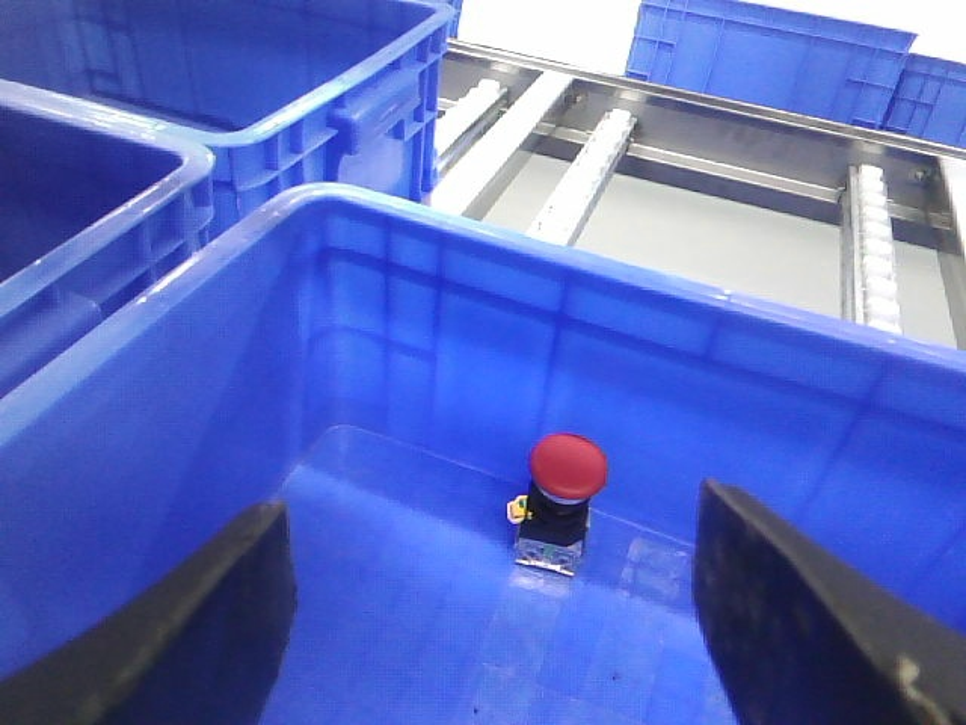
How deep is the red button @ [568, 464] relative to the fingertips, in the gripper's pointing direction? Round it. The red button @ [568, 464]: 21cm.
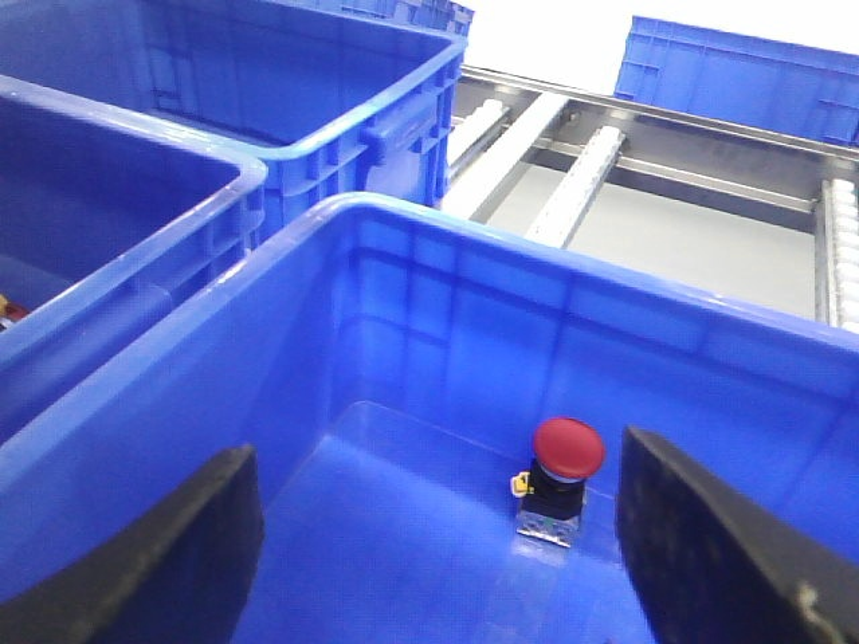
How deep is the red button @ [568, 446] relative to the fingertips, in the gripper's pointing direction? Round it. The red button @ [568, 446]: 20cm.
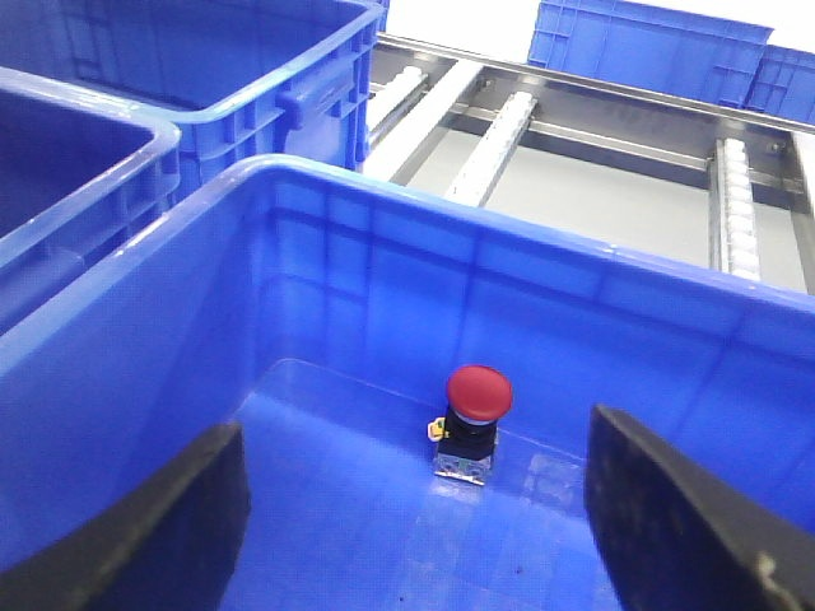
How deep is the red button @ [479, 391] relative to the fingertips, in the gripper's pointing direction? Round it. The red button @ [479, 391]: 21cm.
